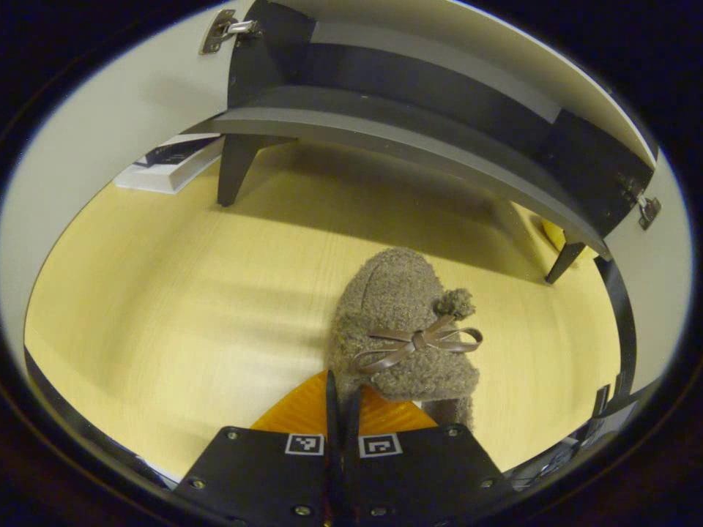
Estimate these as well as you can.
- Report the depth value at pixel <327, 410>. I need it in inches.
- 3.4 in
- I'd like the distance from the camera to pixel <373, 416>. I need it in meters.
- 0.083 m
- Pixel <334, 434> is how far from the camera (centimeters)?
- 6.9 cm
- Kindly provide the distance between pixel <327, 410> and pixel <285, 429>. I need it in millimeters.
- 24 mm
